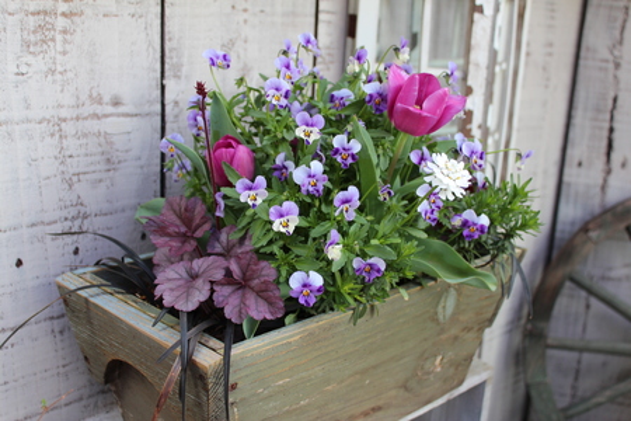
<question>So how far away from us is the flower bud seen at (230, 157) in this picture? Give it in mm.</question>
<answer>Roughly 913 mm from the viewpoint.</answer>
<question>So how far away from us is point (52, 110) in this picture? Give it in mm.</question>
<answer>Roughly 973 mm from the viewpoint.</answer>
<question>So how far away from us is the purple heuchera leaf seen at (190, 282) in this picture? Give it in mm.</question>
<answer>Roughly 872 mm from the viewpoint.</answer>
